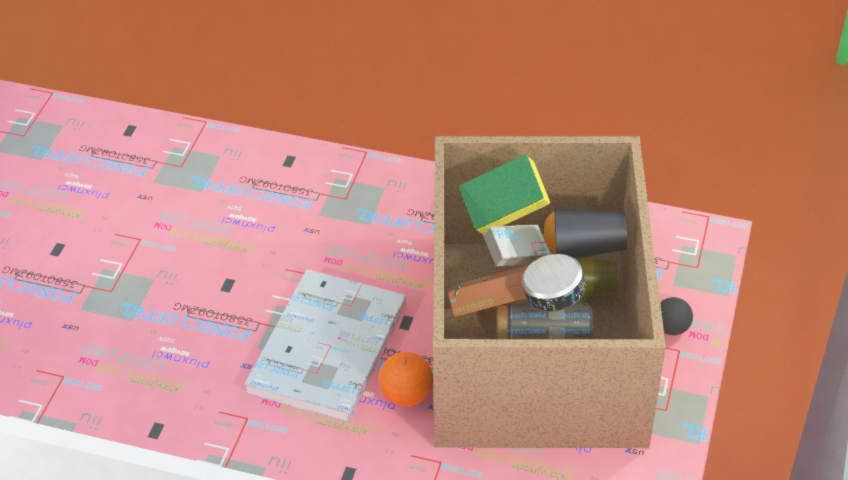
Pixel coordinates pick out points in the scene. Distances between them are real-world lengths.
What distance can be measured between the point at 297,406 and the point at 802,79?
2.010m

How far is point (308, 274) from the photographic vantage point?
236.5 centimetres

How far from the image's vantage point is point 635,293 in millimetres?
2214

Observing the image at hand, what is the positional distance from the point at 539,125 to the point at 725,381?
84.1cm

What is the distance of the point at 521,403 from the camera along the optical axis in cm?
209.2

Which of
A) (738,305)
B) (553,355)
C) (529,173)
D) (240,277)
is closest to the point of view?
(553,355)

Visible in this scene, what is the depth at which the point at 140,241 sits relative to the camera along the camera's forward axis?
244.6 centimetres

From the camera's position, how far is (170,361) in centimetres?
227.8

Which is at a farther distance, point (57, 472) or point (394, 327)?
point (394, 327)

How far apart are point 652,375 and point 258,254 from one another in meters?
0.693

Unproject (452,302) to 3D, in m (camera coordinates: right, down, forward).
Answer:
(0.041, 0.090, 2.236)

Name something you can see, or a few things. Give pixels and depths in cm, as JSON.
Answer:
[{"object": "cup", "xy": [589, 232], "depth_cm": 218.0}, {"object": "ball", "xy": [676, 315], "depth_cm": 226.3}]

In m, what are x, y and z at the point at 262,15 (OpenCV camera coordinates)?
(-0.413, -0.574, 3.970)

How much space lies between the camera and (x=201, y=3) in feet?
13.146

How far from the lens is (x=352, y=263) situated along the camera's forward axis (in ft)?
7.903

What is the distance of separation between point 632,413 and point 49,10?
2.408 meters

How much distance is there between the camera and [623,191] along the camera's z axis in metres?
2.341

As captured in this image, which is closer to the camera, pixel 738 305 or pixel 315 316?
pixel 315 316
